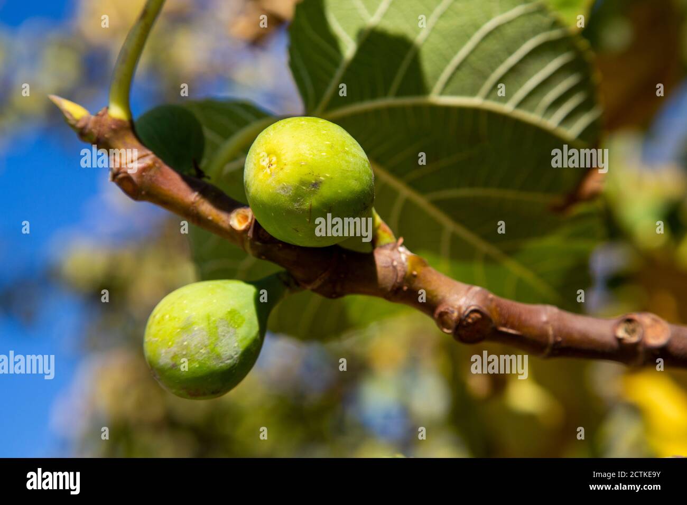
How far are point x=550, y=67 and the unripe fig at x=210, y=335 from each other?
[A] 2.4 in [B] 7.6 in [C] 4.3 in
B
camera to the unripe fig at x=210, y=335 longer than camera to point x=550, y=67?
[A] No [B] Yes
A
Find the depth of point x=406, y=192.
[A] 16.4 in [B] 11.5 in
A
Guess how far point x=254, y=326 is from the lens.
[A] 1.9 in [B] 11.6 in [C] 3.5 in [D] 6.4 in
B
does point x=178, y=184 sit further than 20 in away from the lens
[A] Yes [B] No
B
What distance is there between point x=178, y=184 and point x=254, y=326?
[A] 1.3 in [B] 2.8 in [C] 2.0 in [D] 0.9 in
C
